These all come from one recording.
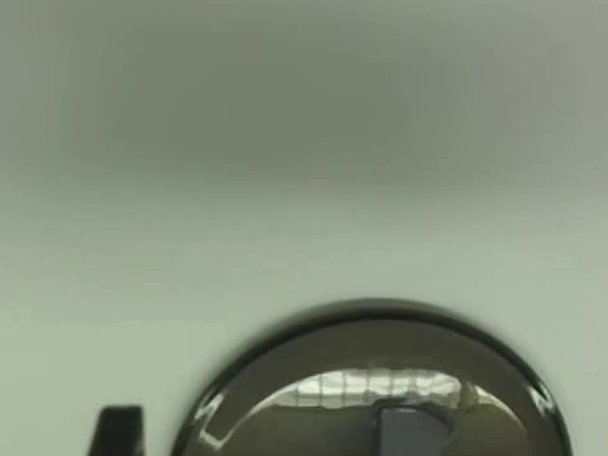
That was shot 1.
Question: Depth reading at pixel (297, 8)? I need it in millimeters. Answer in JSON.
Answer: {"answer_mm": 236}

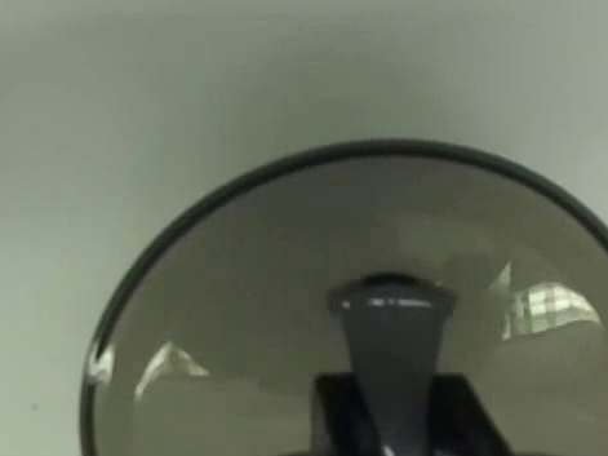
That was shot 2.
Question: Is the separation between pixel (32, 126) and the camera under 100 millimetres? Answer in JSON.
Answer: {"answer": false}

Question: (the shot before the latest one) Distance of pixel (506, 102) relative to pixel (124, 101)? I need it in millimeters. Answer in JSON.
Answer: {"answer_mm": 96}

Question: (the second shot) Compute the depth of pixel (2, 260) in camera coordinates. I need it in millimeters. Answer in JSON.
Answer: {"answer_mm": 243}

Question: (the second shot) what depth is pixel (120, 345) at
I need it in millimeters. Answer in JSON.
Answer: {"answer_mm": 176}

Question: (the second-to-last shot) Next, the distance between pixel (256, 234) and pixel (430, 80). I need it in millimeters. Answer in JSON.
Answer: {"answer_mm": 58}

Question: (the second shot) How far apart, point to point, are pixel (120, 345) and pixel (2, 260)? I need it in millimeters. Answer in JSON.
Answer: {"answer_mm": 82}

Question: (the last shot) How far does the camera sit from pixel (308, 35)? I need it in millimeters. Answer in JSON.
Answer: {"answer_mm": 228}

